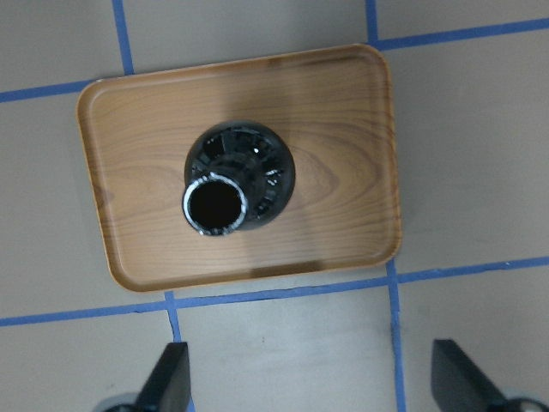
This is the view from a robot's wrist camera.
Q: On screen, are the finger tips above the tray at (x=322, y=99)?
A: No.
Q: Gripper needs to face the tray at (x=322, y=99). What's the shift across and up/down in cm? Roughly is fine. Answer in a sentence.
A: Move 3 centimetres right and 14 centimetres up to align with the tray at (x=322, y=99).
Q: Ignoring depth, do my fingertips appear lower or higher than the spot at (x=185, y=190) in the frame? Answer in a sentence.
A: In the frame, the fingertips appear lower than the spot at (x=185, y=190).
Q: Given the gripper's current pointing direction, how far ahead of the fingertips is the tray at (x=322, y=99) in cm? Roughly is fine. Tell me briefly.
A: Close to 25 centimetres.
